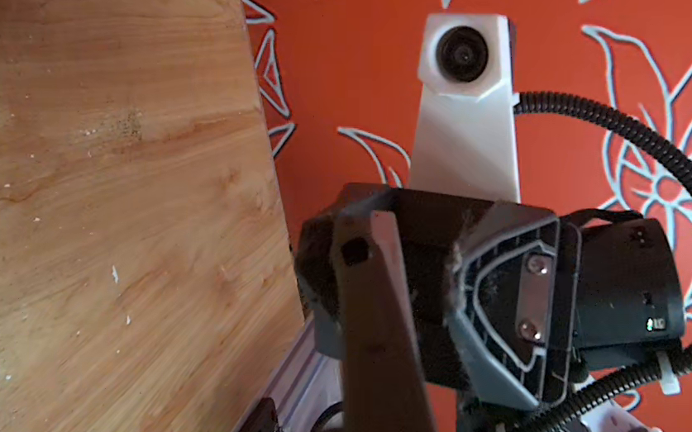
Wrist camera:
I want to know how far the spot at pixel column 203, row 118 is from the camera.

53.4 centimetres

Where along the depth axis is the spot at pixel column 214, row 4, counting from the camera?

56.8 centimetres

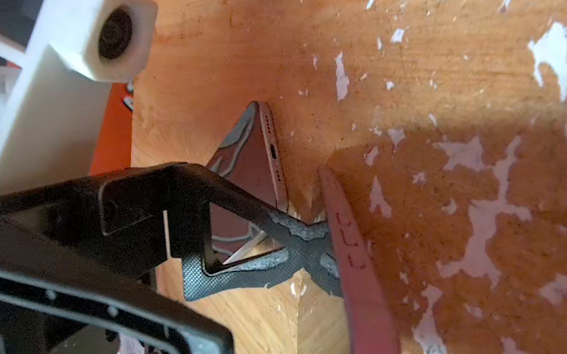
I want to know how far the spot at pixel column 325, row 2 is from the camera.

20.6 centimetres

Where along the depth axis is the spot at pixel column 85, row 314, counting from the camera?

11.9 centimetres

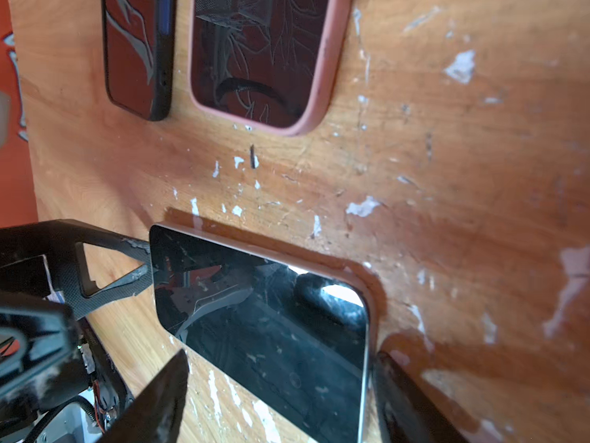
I want to know how far the spot at pixel column 157, row 181 is from the camera.

17.6 centimetres

Where along the depth axis is the spot at pixel column 475, row 20, counting from the camera?

6.8 centimetres

